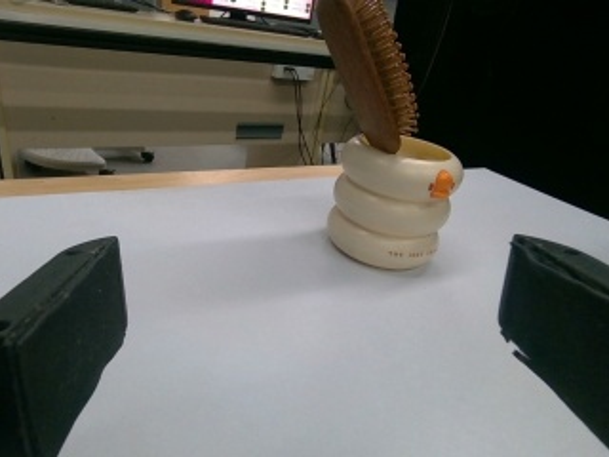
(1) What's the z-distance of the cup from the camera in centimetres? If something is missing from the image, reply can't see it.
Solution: 33.8 cm
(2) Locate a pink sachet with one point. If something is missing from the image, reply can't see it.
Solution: can't see it
